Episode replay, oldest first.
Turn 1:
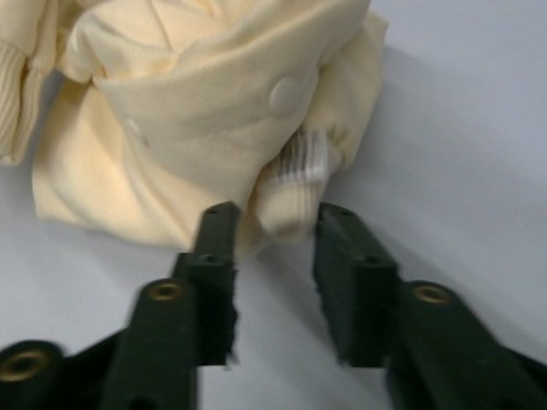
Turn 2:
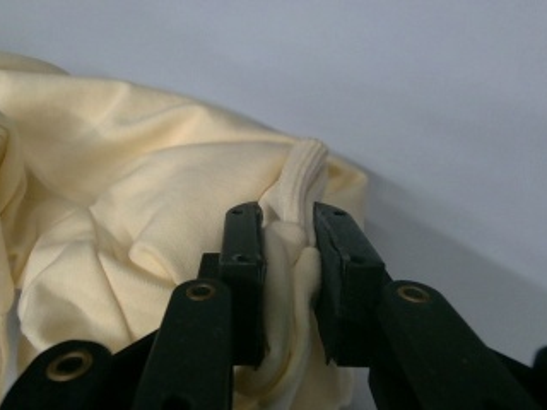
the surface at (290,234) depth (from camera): 9.7 centimetres
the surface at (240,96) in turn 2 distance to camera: 20.5 centimetres
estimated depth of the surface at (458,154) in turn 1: 14.7 centimetres
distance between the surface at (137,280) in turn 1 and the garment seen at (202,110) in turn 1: 8.6 centimetres
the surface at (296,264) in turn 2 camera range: 9.2 centimetres
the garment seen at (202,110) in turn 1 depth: 8.7 centimetres
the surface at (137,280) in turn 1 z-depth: 14.3 centimetres
